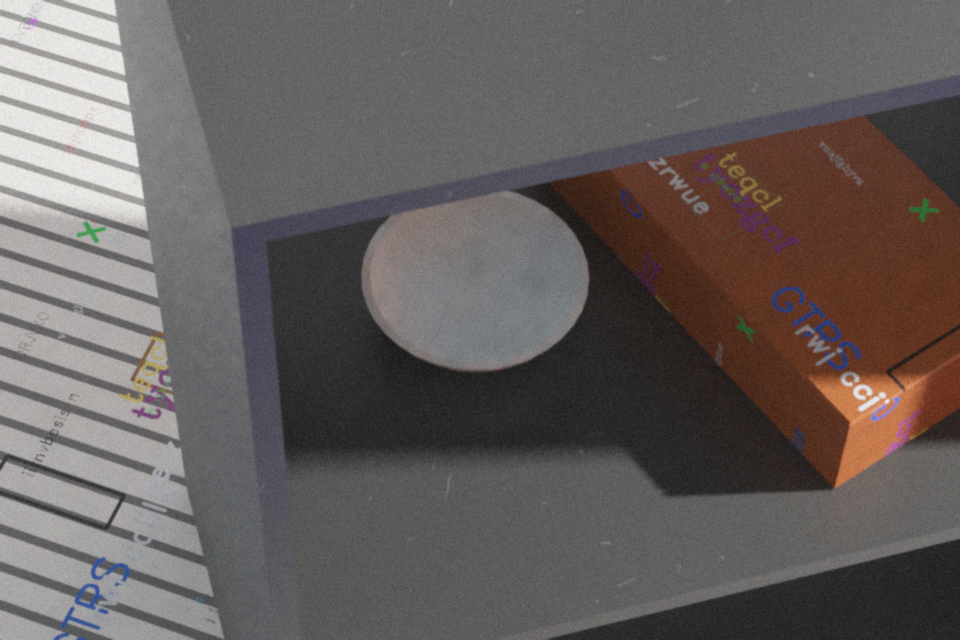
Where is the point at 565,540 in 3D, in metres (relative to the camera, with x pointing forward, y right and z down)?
(0.822, 0.028, 0.071)

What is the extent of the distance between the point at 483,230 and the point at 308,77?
26.4 cm

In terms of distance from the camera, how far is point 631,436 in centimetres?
84.5

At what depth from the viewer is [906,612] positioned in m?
1.077

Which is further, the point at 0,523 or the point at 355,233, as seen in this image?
the point at 0,523

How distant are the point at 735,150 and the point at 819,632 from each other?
0.932 feet

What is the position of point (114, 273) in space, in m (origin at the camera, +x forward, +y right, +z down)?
(1.185, -0.171, -0.022)

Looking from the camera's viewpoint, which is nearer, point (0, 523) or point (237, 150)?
point (237, 150)

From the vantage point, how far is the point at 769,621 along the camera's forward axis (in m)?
1.074

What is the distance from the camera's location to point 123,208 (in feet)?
3.960

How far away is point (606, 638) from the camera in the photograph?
1068mm

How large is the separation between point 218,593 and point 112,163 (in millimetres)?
273

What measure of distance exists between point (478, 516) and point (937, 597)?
0.326 meters

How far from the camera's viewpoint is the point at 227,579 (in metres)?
0.946

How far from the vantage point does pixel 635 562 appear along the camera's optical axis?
0.817 m

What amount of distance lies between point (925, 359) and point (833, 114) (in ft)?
0.687

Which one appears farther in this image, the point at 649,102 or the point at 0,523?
the point at 0,523

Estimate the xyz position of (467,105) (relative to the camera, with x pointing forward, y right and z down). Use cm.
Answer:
(61.9, -0.3, -5.2)

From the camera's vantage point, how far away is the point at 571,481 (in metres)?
0.835

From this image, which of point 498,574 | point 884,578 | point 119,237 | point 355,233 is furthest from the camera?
point 119,237

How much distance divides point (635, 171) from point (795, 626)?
0.948ft

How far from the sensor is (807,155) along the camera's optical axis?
2.843 feet

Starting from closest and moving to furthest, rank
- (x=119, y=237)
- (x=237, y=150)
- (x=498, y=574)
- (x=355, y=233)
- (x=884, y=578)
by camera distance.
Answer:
(x=237, y=150) → (x=498, y=574) → (x=355, y=233) → (x=884, y=578) → (x=119, y=237)
